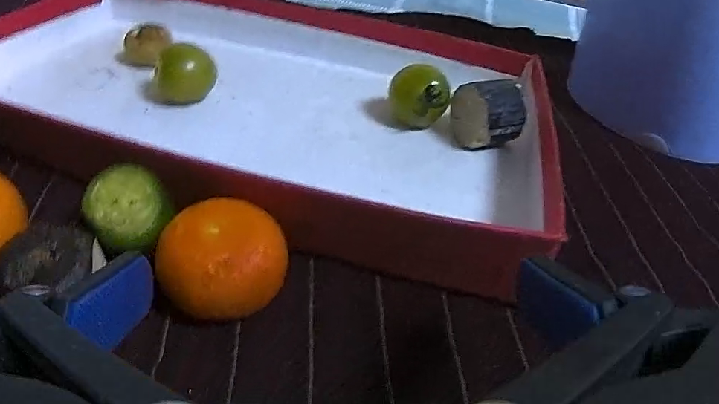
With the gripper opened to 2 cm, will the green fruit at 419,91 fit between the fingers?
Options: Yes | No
No
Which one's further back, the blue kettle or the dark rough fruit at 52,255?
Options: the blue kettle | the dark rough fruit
the blue kettle
